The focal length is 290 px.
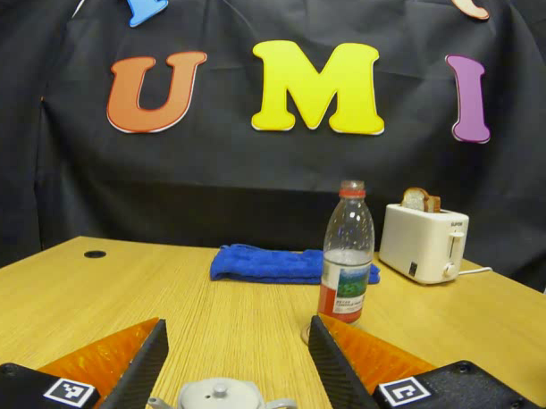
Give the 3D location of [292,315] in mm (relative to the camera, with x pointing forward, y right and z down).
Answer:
(384, 31, 182)

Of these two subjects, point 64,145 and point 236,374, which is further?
point 64,145

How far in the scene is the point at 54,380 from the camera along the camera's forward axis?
0.179 feet

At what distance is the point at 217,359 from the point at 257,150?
0.55 metres

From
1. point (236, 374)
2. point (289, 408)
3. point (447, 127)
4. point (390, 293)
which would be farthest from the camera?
point (447, 127)

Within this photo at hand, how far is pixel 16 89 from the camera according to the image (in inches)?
21.00

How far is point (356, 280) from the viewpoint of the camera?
0.30m

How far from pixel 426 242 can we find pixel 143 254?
1.971ft

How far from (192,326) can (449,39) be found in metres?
1.05

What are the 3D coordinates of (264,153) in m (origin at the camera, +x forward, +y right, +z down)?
(0.687, -0.020, -0.143)

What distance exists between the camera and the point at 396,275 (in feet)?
1.82

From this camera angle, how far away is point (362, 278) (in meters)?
0.30

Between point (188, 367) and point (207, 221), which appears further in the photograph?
point (207, 221)

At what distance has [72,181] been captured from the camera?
2.344 ft

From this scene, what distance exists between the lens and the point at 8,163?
56.3 centimetres

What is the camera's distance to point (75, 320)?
0.929 ft

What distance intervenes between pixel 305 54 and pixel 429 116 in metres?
0.38
